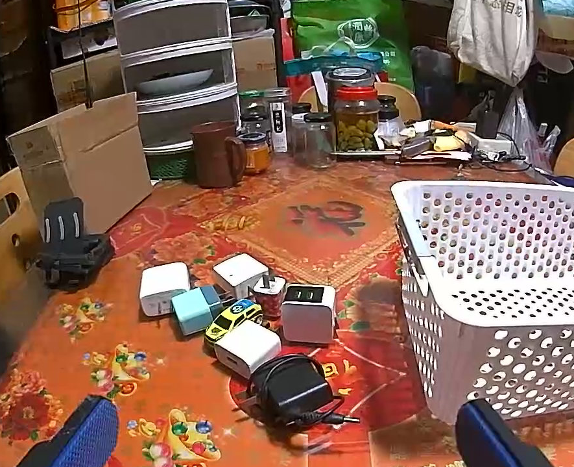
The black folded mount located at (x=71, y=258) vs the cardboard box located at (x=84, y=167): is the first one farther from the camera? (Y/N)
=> N.
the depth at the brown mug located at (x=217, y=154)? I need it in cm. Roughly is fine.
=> Close to 71 centimeters.
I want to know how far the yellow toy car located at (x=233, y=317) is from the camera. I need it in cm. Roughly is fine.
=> 37 centimeters or so.
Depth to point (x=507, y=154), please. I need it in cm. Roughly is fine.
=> Maybe 83 centimeters.
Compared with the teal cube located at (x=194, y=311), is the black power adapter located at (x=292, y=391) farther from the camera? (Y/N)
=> N.
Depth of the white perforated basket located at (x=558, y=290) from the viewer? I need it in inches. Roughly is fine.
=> I'd say 15 inches.
